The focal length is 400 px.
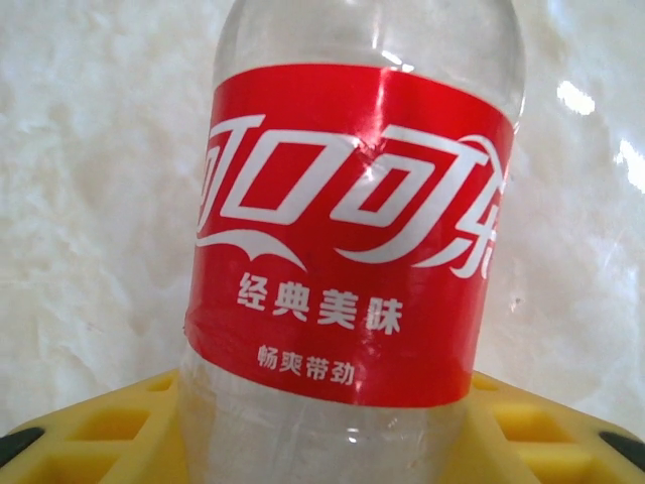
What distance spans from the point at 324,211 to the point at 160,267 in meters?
0.145

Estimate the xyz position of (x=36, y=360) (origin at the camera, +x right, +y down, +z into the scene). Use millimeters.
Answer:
(-148, 61, 207)

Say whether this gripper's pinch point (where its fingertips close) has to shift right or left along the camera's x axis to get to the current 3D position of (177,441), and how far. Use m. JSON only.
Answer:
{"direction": "left", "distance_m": 0.023}

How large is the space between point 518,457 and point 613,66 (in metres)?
0.132

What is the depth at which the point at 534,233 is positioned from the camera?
131 mm

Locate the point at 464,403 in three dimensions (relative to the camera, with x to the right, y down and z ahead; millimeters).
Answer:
(27, 29, 72)

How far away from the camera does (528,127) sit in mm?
135

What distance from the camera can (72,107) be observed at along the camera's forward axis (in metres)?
0.218

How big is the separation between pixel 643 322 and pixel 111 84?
0.251 meters

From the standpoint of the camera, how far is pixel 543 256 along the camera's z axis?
0.129 metres

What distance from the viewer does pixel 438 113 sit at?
0.061 metres

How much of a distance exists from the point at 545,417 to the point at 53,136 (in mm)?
258

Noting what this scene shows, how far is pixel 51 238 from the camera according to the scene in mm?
213

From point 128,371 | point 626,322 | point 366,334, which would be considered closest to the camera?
point 366,334

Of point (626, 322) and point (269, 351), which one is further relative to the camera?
point (626, 322)

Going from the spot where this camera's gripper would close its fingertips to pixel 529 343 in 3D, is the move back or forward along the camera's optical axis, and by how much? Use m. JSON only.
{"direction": "forward", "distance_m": 0.035}

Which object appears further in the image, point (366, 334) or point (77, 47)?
point (77, 47)

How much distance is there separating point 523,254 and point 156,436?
12.0 cm

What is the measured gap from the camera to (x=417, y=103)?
0.060 meters

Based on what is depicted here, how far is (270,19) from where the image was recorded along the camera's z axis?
67mm

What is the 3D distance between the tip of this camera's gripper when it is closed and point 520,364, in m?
0.075

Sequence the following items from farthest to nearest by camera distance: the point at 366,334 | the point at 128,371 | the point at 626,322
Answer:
1. the point at 128,371
2. the point at 626,322
3. the point at 366,334

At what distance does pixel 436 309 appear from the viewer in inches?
2.49

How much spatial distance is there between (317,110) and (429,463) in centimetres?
5.8

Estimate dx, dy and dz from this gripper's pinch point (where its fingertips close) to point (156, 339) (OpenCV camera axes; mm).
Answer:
(-74, 9, 87)

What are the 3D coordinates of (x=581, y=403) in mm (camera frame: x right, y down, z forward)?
(82, 49, 122)

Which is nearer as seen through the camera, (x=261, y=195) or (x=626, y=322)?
(x=261, y=195)
